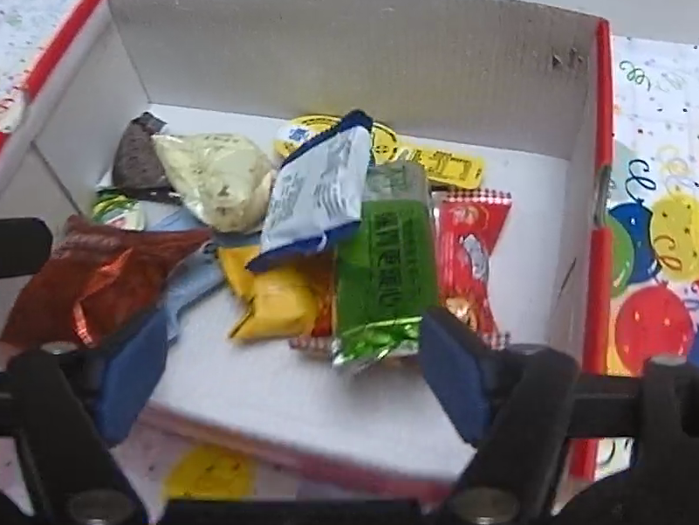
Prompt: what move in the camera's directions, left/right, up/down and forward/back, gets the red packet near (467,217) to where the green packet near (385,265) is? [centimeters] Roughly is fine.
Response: 5 cm left, 2 cm down, 4 cm back

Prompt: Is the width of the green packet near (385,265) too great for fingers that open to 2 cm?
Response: yes

